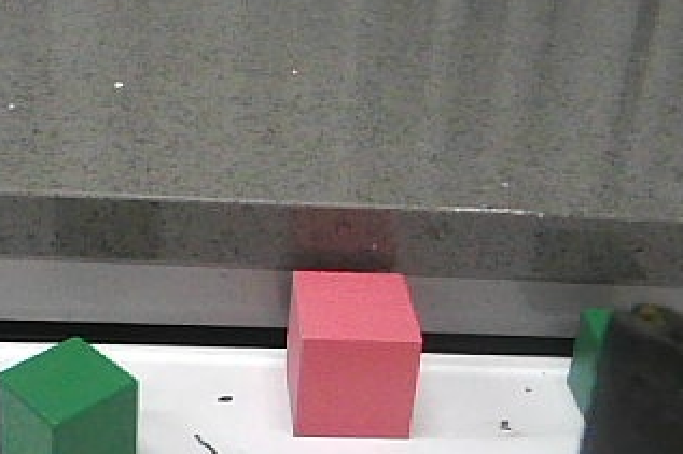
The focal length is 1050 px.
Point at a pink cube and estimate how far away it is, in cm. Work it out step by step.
Pixel: (352, 321)
Edge pixels: (354, 274), (354, 435)
Span in the image = 435 − 274 = 161 px
Physical span ≈ 8.1 cm
Distance from the camera = focal length × physical span ÷ span in the image = 1050 × 8.1 ÷ 161 = 52.8 cm
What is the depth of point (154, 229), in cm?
56.8
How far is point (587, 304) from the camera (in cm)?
59.2
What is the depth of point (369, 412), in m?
0.528
